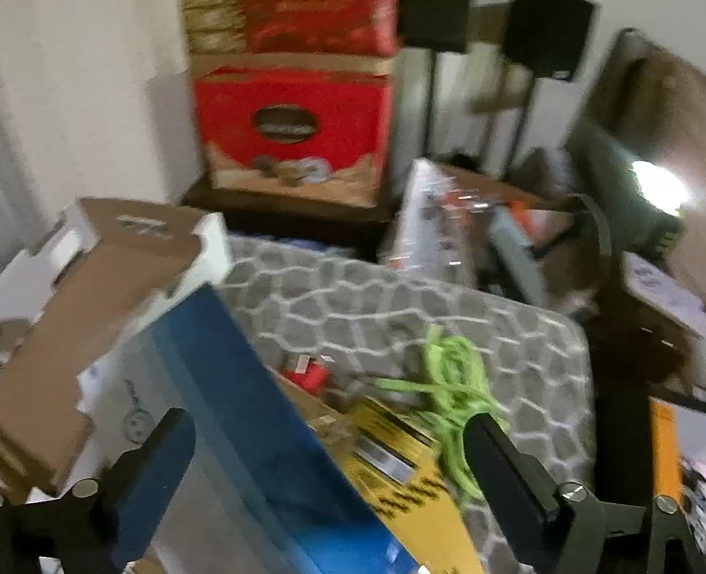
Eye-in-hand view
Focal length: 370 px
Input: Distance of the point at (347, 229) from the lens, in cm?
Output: roughly 67.5 centimeters
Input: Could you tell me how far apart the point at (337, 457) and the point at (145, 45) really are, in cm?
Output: roughly 69.8 centimeters
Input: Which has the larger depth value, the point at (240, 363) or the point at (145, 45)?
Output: the point at (145, 45)
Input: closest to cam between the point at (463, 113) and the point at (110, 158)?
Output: the point at (110, 158)
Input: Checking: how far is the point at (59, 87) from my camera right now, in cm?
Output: roughly 31.1 centimeters
